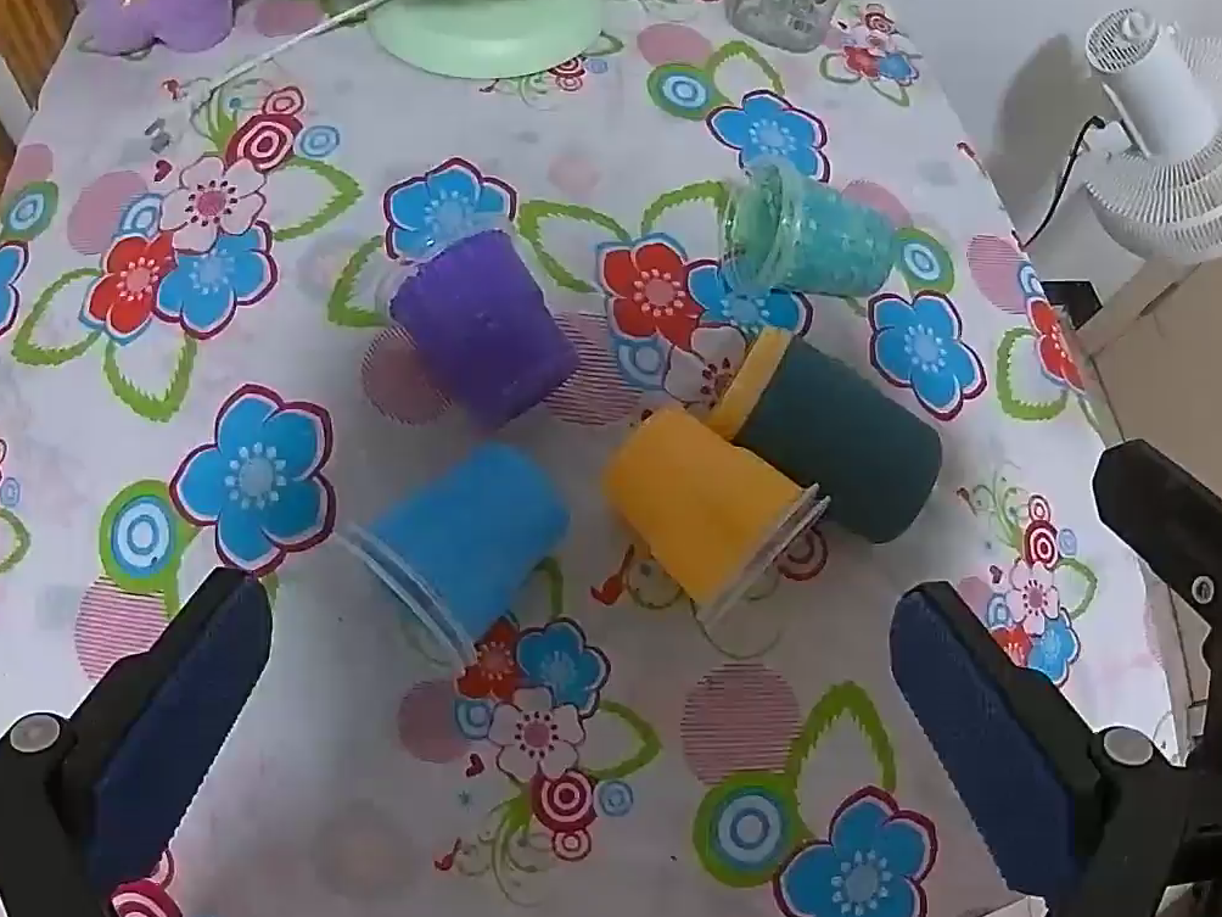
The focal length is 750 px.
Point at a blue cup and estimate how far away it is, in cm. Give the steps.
Pixel: (466, 530)
Edge pixels: (426, 486), (519, 591)
Apparent span = √((519 − 426)² + (591 − 486)²) = 140 px
Physical span ≈ 5.6 cm
Distance = focal length × physical span ÷ apparent span = 750 × 5.6 ÷ 140 = 30.0 cm
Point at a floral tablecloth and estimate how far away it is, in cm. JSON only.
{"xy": [351, 828], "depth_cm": 26.9}
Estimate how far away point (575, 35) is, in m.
0.495
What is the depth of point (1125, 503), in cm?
11.6
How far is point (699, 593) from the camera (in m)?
0.296
